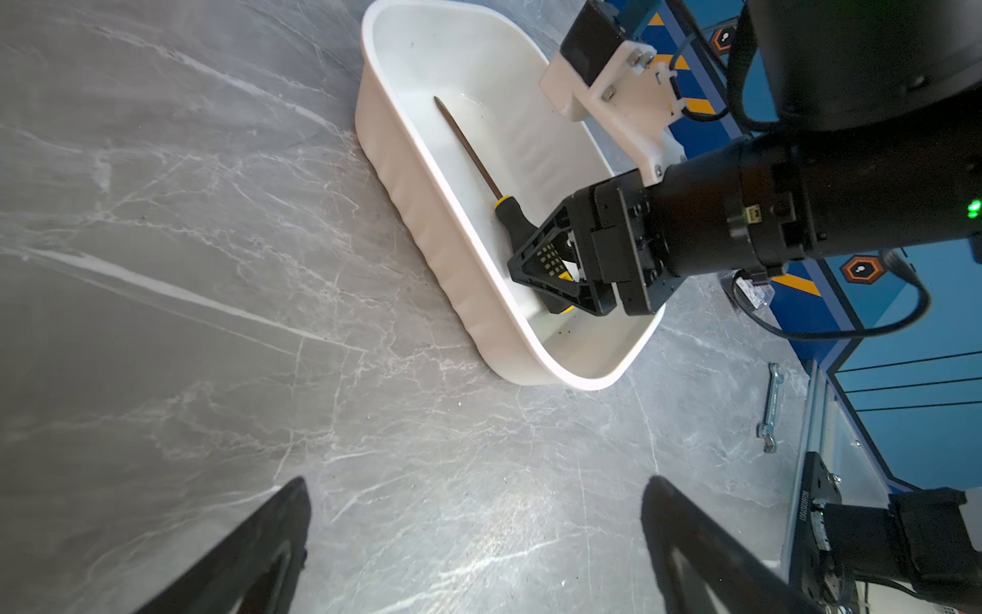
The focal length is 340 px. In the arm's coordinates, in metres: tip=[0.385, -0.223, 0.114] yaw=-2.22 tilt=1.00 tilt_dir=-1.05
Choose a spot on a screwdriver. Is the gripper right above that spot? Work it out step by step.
Screwdriver: pixel (509, 214)
Spot straight below the gripper: (372, 485)
Gap right in the image ~ 0.082 m
Gap up in the image ~ 0.179 m
Image right, in the arm's axes = (cos(yaw), sin(yaw)) = (cos(-2.22), sin(-2.22)) = (-0.605, -0.797)
Image up, in the arm's axes = (-sin(yaw), cos(yaw)) = (0.797, -0.605)
Move = gap right * image right + gap up * image up = 0.082 * (-0.605, -0.797) + 0.179 * (0.797, -0.605) = (0.093, -0.174) m
Target = tip + move = (0.385, -0.223) + (0.093, -0.174) = (0.478, -0.397) m
Length of the move = sqrt(0.093**2 + (-0.174)**2) = 0.197 m
Lined up (within 0.02 m)? 0.197 >= 0.02, so no
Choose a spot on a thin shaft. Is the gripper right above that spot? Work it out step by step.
Thin shaft: pixel (441, 107)
Spot straight below the gripper: (372, 485)
Gap right in the image ~ 0.022 m
Gap up in the image ~ 0.260 m
Image right, in the arm's axes = (cos(yaw), sin(yaw)) = (cos(-2.22), sin(-2.22)) = (-0.605, -0.797)
Image up, in the arm's axes = (-sin(yaw), cos(yaw)) = (0.797, -0.605)
Move = gap right * image right + gap up * image up = 0.022 * (-0.605, -0.797) + 0.260 * (0.797, -0.605) = (0.194, -0.175) m
Target = tip + move = (0.385, -0.223) + (0.194, -0.175) = (0.579, -0.398) m
Length of the move = sqrt(0.194**2 + (-0.175)**2) = 0.261 m
Lined up (within 0.02 m)? 0.261 >= 0.02, so no
